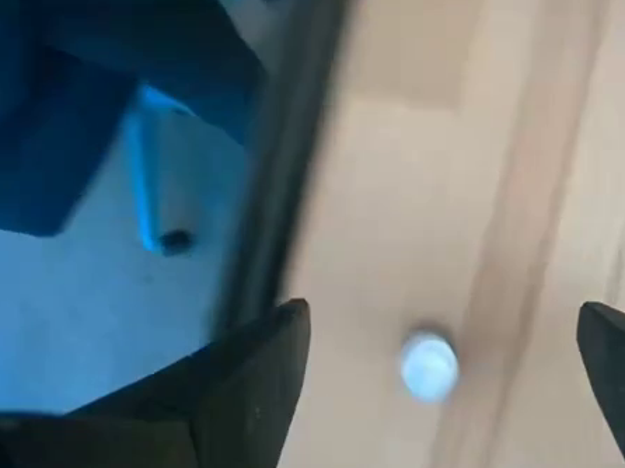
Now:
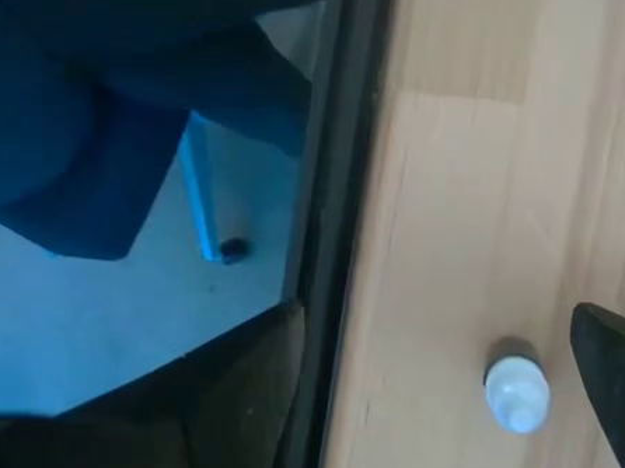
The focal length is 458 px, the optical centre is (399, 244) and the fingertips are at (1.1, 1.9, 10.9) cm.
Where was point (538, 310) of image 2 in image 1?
[454, 297]
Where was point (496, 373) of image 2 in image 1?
[412, 351]
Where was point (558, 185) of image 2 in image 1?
[480, 187]
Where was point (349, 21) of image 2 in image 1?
[307, 26]
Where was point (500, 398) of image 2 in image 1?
[417, 374]
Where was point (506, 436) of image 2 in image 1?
[420, 408]
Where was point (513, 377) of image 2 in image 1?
[426, 351]
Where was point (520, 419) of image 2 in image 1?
[430, 391]
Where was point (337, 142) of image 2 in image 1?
[287, 137]
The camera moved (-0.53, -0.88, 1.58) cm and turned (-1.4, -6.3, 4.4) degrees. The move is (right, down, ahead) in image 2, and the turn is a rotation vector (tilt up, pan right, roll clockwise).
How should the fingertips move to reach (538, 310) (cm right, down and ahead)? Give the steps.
Same point in image 1: (454, 297)
Lens distortion: small
With the camera's turn undone = (454, 297) rotated by (1.4, 6.3, -4.4) degrees = (509, 280)
Shift in y = 280 − 310 = -30 px
Pixels from centre = 280 − 244 = 36 px
Depth = (focal length × move down − pixels from centre × move ahead) / shift = (458 × (-0.88) − 36 × 1.58) / (-30) = (-403.04 − 56.88) / (-30) = -459.92 / (-30) = 15.3 cm
Right of the camera = (x − centre x) × depth / focal length = (538 − 399) × 15.3 / 458 = 4.6 cm
Down from the camera = (y − centre y) × depth / focal length = (310 − 244) × 15.3 / 458 = 2.2 cm
Offset = (right, down, depth) − fingertips = (4.6, 2.2, 15.3) − (1.1, 1.9, 10.9) = (3.5, 0.3, 4.4) cm
Between the fingers? no
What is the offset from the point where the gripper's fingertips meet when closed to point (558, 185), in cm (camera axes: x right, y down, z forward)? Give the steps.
Same point in image 1: (480, 187)
Lens distortion: small
With the camera's turn undone = (480, 187) rotated by (1.4, 6.3, -4.4) degrees = (528, 166)
Shift in x = 528 − 558 = -30 px
Pixels from centre = 528 − 399 = 129 px
Depth = (focal length × move right − pixels from centre × move ahead) / shift = (458 × (-0.53) − 129 × 1.58) / (-30) = (-242.74 − 203.82) / (-30) = -446.56 / (-30) = 14.9 cm
Right of the camera = (x − centre x) × depth / focal length = (558 − 399) × 14.9 / 458 = 5.2 cm
Down from the camera = (y − centre y) × depth / focal length = (185 − 244) × 14.9 / 458 = -1.9 cm
Offset = (right, down, depth) − fingertips = (5.2, -1.9, 14.9) − (1.1, 1.9, 10.9) = (4.1, -3.8, 4.0) cm
Between the fingers? no
